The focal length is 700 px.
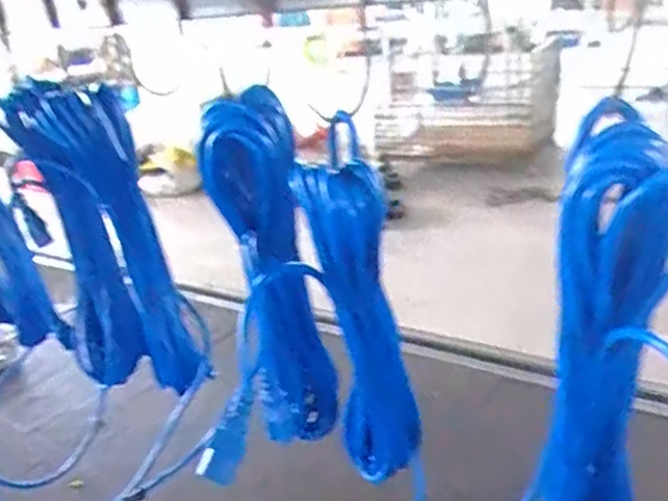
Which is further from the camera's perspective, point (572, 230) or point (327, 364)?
point (327, 364)

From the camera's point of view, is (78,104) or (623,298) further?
(78,104)

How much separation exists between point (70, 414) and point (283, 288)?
91.0 centimetres

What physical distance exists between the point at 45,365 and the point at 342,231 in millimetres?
1164

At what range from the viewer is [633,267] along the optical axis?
0.410 meters

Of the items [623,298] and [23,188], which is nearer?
[623,298]

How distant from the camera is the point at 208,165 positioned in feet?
1.798

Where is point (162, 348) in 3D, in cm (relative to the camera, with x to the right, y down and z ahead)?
(-19.2, 11.1, 78.2)

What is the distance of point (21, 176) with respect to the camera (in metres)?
0.746

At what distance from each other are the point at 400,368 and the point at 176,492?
59.8 cm

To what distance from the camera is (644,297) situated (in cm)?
42.0

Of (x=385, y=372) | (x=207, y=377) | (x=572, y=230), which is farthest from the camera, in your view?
(x=207, y=377)

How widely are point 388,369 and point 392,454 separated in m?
0.102

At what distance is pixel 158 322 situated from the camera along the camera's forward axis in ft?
2.477

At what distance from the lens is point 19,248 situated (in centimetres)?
84.9

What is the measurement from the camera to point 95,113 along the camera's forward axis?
669 millimetres

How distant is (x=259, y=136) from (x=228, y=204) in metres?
0.065

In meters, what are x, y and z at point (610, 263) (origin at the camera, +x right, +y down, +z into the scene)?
(0.161, 0.008, 0.406)

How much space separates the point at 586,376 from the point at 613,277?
0.081 meters

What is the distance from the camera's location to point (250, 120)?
0.542 meters

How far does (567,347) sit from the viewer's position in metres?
0.449

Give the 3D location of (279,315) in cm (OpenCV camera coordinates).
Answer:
(-5.0, 5.9, 63.1)

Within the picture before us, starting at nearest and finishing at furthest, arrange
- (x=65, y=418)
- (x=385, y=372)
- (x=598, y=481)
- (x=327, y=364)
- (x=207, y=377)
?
(x=598, y=481)
(x=385, y=372)
(x=327, y=364)
(x=207, y=377)
(x=65, y=418)
